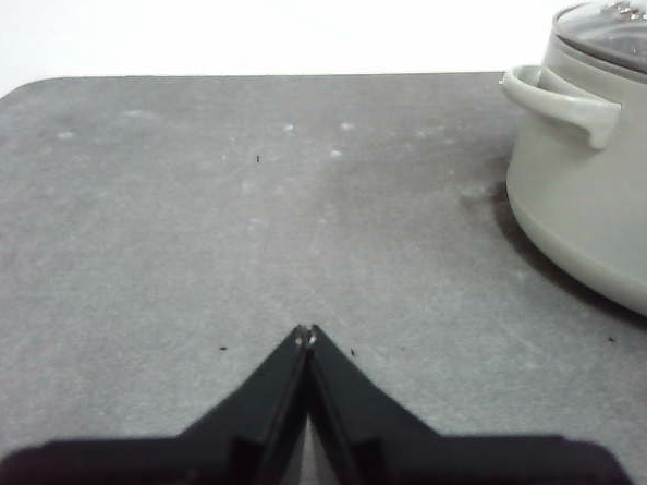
**Need the left-right offset of the pot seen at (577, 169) wrt the fingertips. (in millimeters)**
right: 150 mm

**Gripper-frame vertical error to the pot, in millimeters?**
up: 13 mm

**How much does the wrist need to advance for the fingertips to be even with the pot, in millimeters?**
156 mm

